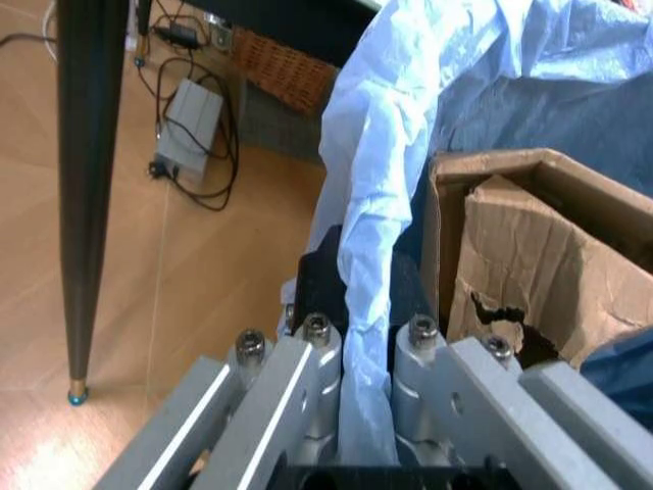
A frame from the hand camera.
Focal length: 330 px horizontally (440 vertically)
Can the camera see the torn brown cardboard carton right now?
yes
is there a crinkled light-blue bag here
yes
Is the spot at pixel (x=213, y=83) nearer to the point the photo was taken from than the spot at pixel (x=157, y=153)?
no
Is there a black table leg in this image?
yes
